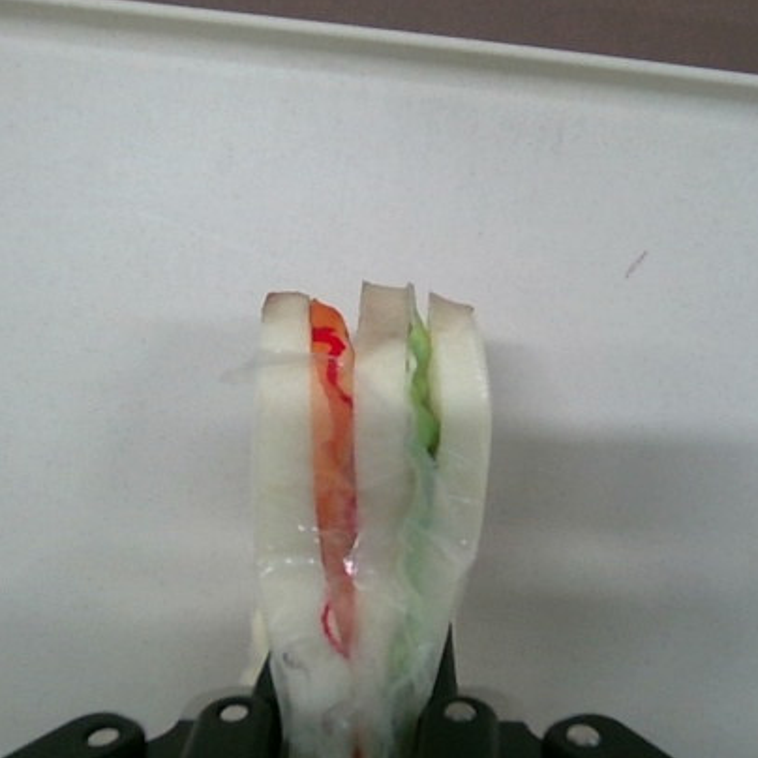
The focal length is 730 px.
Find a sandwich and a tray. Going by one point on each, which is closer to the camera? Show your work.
Sandwich: at (372, 509), depth ≈ 13.0 cm
Tray: at (757, 336), depth ≈ 22.7 cm
Compare the depths: 13.0 < 22.7
Answer: sandwich
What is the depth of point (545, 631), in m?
0.237
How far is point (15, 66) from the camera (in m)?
0.209
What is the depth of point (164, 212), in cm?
21.6
